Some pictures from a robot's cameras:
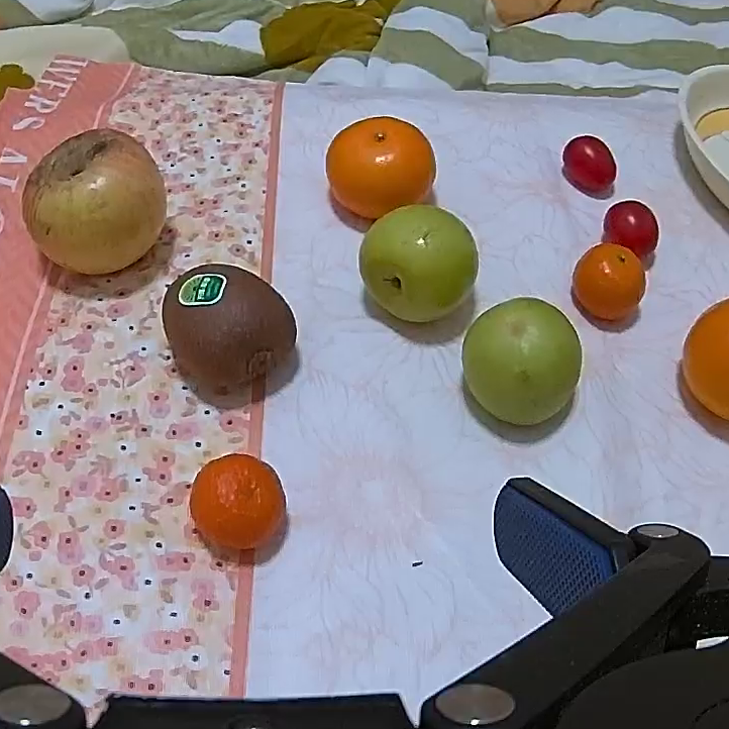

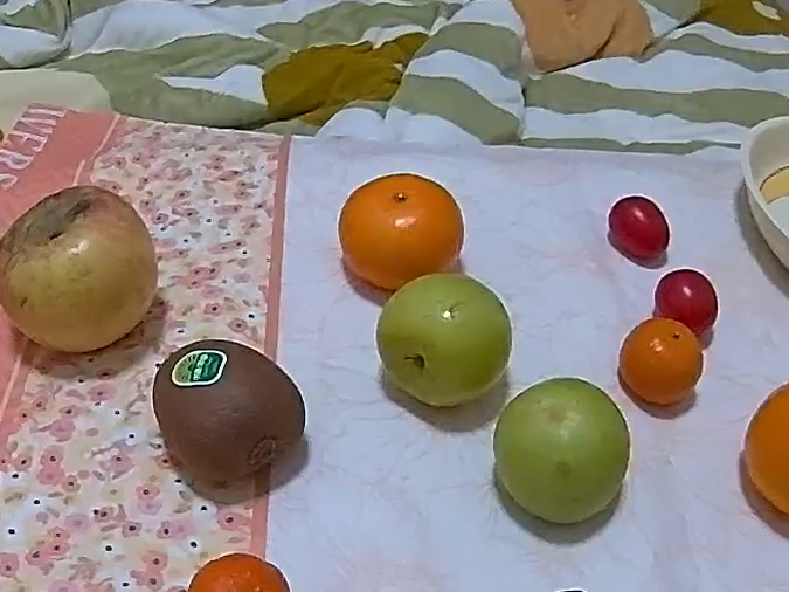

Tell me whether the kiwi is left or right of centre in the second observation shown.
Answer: Left
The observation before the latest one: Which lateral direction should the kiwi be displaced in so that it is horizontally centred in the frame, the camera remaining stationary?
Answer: Right
